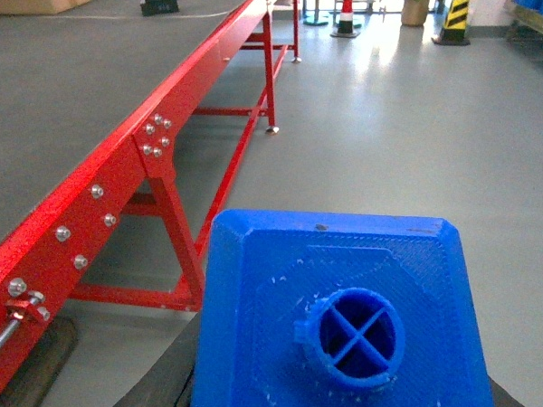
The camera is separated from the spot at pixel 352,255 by 6.5 cm.
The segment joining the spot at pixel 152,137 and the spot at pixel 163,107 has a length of 8.9 cm.
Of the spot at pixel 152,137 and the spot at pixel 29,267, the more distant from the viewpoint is the spot at pixel 152,137.
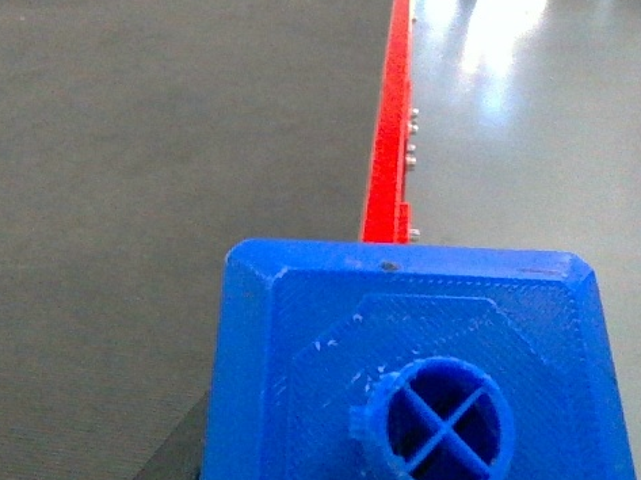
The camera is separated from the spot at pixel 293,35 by 87.7 cm.
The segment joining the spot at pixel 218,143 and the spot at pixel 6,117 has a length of 28.5 cm.
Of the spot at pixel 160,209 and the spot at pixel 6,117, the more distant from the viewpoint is the spot at pixel 6,117.
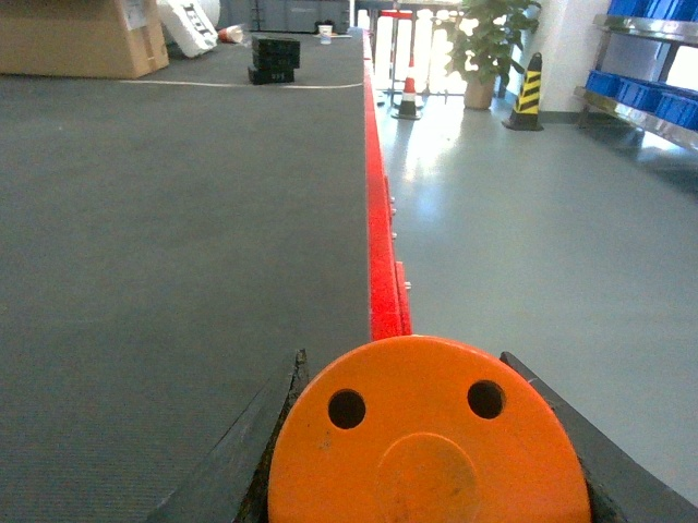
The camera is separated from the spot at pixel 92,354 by 37.3 cm.
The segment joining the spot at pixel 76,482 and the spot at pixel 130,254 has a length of 29.6 cm.
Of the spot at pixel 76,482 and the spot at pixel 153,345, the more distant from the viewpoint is the spot at pixel 153,345.
